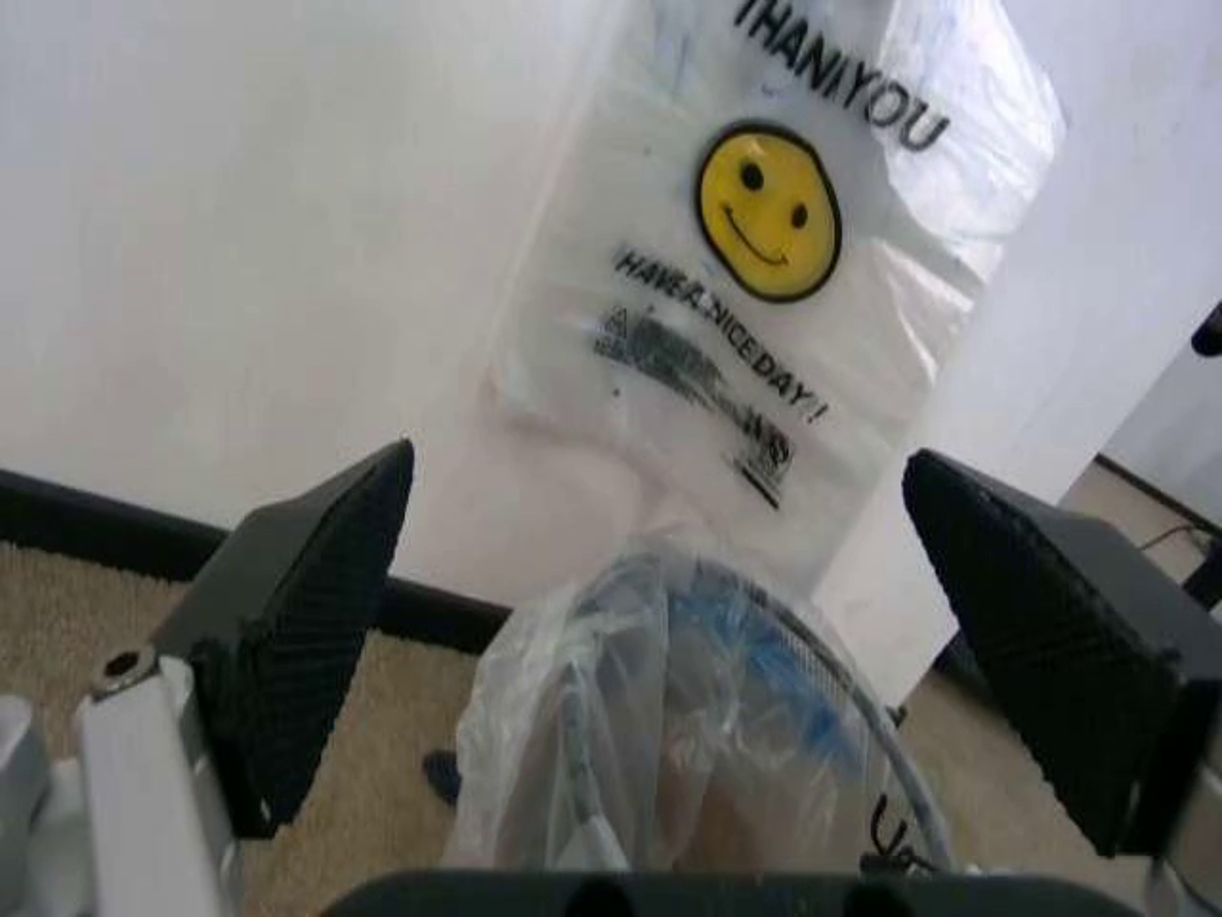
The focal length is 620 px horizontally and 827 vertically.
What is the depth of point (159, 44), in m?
0.36
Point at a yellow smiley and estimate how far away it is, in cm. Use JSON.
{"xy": [766, 199], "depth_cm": 46.2}
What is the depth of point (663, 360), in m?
0.52
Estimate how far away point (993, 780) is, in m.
0.96
